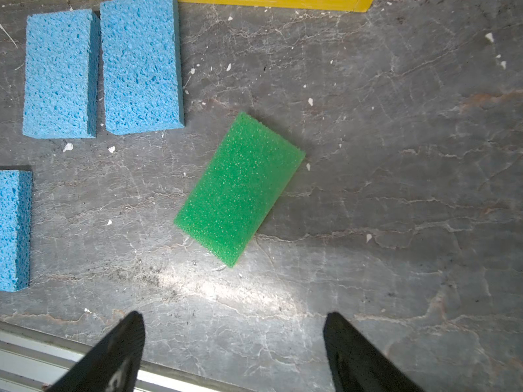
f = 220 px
Relative to the gripper's fingertips, the bright-green sponge near <239, 188> is positioned 0.006 m to the right, 0.007 m up and 0.112 m forward.
